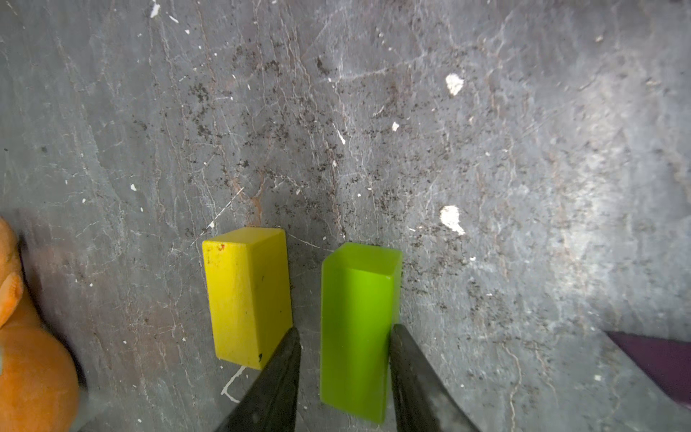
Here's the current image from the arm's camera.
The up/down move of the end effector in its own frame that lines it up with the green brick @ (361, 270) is 1.2 inches up.
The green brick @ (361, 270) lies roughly 1.2 inches from the fingertips.
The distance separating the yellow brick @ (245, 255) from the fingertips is 2.2 inches.
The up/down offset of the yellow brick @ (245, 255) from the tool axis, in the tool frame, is 0.8 inches up.
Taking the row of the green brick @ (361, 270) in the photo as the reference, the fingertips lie below it.
